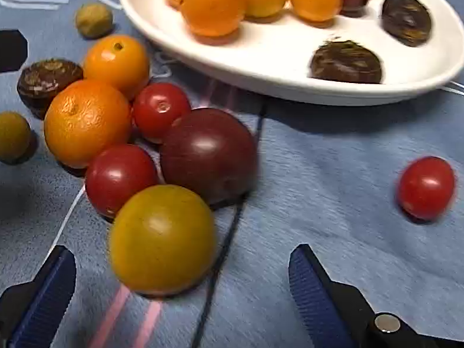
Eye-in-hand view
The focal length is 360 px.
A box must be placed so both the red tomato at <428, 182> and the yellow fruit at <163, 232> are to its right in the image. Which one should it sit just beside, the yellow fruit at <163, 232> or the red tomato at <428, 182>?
the yellow fruit

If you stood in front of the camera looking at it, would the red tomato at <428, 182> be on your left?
yes

